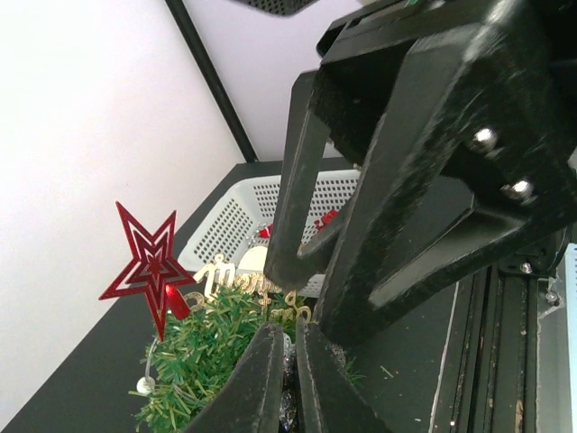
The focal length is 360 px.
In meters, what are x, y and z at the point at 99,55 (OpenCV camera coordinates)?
(-0.409, -0.350, 0.754)

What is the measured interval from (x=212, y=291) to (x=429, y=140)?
283mm

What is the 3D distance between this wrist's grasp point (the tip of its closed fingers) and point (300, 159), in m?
0.06

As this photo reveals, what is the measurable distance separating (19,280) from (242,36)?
0.73 m

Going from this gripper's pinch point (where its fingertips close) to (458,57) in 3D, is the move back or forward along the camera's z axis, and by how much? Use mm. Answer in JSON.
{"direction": "back", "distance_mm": 26}

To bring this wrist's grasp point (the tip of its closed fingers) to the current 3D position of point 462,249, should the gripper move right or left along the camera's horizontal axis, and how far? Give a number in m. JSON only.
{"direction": "right", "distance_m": 0.048}

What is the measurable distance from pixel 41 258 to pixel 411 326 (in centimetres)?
68.7

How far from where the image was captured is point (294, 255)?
0.437ft

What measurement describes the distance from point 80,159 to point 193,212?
328mm

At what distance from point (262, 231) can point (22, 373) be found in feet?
1.75

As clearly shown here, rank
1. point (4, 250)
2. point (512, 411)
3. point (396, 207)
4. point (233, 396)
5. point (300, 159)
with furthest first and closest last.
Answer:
1. point (4, 250)
2. point (512, 411)
3. point (300, 159)
4. point (396, 207)
5. point (233, 396)

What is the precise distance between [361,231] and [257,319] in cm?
22.9

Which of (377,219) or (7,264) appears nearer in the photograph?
(377,219)

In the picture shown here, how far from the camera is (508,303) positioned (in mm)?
485

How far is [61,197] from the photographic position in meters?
0.71

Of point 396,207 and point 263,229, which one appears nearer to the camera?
point 396,207

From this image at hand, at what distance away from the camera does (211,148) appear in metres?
1.05

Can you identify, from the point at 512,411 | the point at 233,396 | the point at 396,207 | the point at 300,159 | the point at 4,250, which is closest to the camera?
the point at 233,396

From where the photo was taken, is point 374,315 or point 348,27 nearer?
point 374,315

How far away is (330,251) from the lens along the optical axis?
0.460 feet

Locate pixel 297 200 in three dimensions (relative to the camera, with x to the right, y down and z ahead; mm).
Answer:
(3, -6, 129)

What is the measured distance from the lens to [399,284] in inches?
3.96

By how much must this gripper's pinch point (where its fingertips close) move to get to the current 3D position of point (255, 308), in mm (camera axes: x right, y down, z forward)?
(-31, 46, 216)

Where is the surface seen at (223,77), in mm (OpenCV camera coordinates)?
(-191, -404, 1009)

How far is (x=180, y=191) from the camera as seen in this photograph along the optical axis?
0.96m

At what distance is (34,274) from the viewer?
673 millimetres

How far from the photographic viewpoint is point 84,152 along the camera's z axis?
29.16 inches
